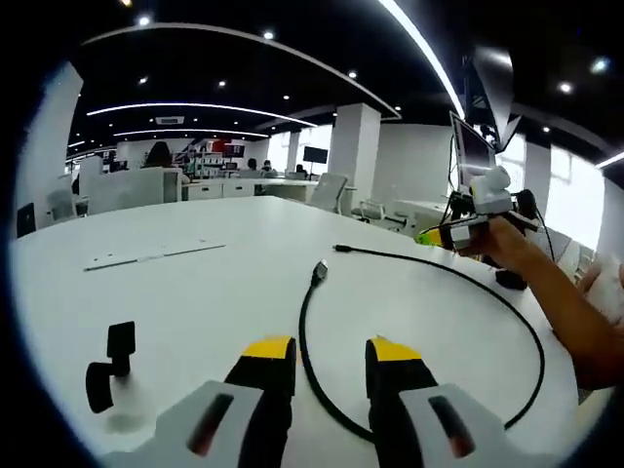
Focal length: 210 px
Question: At which pixel can you see a thin white strip, and how far away, in cm?
Answer: 151,255, 25 centimeters

Question: Can you tell me whether the surface at 309,213 or the white desk at pixel 195,292 is closer to the camera?
Answer: white desk at pixel 195,292

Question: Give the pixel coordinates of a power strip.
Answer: not in this picture

